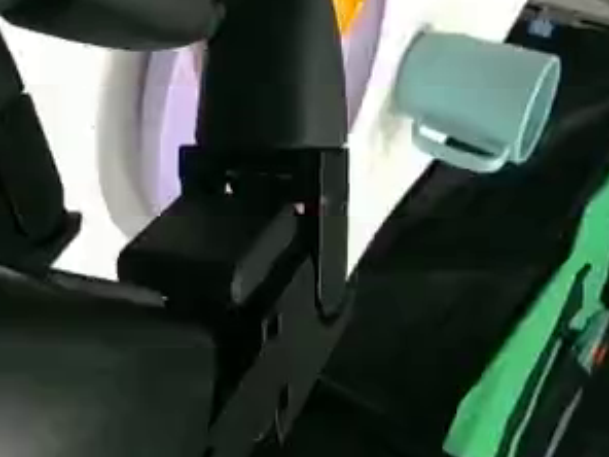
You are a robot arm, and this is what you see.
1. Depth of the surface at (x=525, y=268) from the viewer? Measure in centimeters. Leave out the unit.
105.6
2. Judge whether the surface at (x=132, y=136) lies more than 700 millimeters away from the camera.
No
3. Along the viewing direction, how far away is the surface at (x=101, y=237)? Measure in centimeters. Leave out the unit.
34.1
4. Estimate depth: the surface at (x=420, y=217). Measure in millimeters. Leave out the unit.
1125
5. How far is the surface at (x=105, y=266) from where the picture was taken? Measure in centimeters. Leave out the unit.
35.3
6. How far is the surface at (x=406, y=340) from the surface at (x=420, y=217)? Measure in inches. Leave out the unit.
7.7
